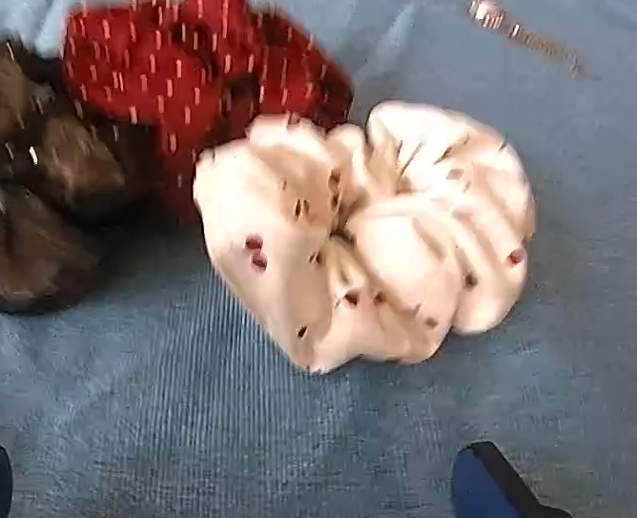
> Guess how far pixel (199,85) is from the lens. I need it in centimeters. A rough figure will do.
Around 15 cm.
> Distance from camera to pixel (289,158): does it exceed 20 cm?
No.
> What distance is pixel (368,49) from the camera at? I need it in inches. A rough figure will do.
Around 10 in.
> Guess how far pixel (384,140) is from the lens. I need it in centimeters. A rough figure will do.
Around 17 cm.
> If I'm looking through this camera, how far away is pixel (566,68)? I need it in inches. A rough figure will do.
Around 11 in.
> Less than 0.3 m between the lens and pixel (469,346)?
Yes.
